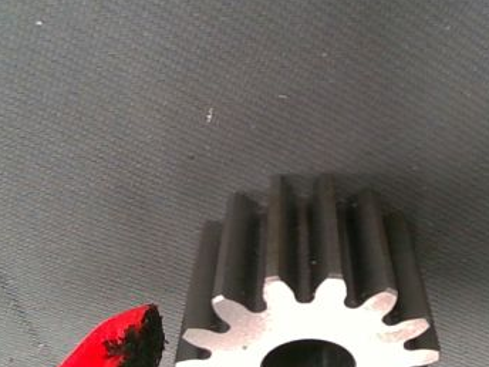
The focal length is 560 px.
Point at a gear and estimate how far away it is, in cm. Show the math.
Location: (307, 332)
Opposite edges: (191, 286), (434, 333)
Apparent size = √((434 - 191)² + (333 - 286)²) = 248 px
True size ≈ 3.7 cm
Distance = focal length × true size / apparent size = 560 × 3.7 / 248 = 8.4 cm
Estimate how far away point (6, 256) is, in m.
0.101
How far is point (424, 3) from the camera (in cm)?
7.7
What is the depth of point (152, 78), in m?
0.082
